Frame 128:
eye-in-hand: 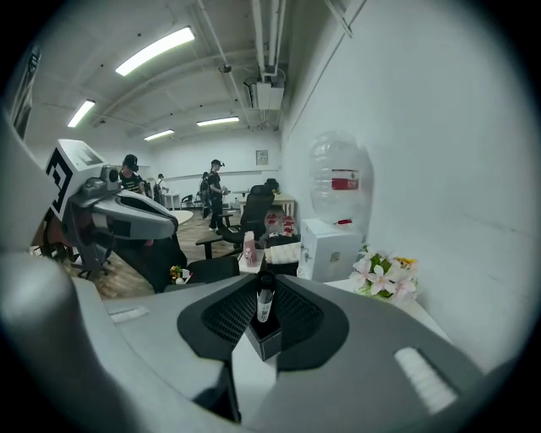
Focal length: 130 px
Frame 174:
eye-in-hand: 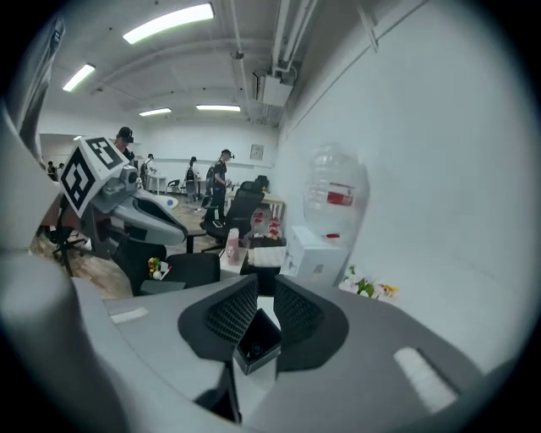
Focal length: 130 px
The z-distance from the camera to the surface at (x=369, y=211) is 54.4cm.
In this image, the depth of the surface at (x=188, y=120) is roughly 351.5cm.
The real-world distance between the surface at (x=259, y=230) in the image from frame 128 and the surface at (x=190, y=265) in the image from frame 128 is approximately 88.5cm.
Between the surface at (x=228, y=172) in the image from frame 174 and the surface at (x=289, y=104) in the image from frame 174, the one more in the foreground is the surface at (x=289, y=104) in the image from frame 174.
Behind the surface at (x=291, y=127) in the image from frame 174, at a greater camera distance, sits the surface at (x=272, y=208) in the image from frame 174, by 92.9cm.
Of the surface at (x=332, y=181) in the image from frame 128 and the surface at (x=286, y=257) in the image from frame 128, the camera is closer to the surface at (x=332, y=181) in the image from frame 128.
